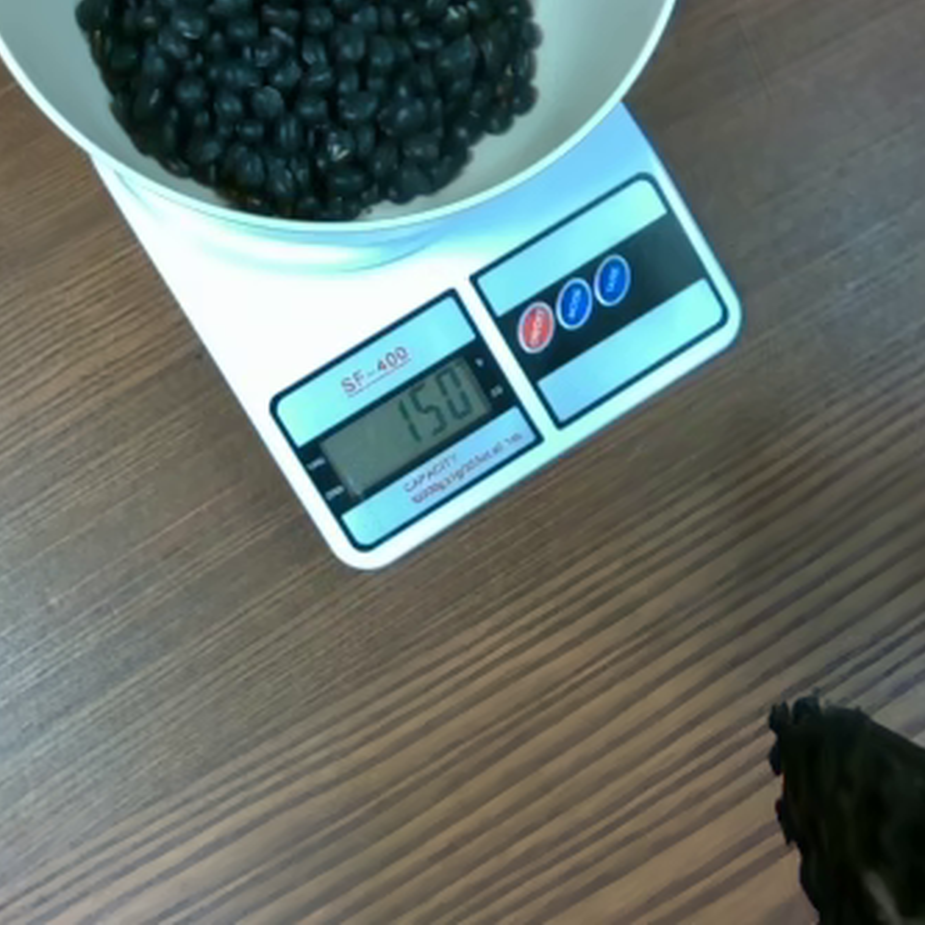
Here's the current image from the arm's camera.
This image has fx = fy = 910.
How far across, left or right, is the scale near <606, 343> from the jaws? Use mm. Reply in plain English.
For the fingers to line up with the scale near <606, 343>, the hand should shift 71 millimetres to the right.
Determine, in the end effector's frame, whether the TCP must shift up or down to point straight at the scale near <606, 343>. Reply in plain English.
In the tool frame, the vertical direction toward the scale near <606, 343> is down.
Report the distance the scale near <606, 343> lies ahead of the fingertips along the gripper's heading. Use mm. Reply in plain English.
The axial distance from the jaws to the scale near <606, 343> is 196 millimetres.
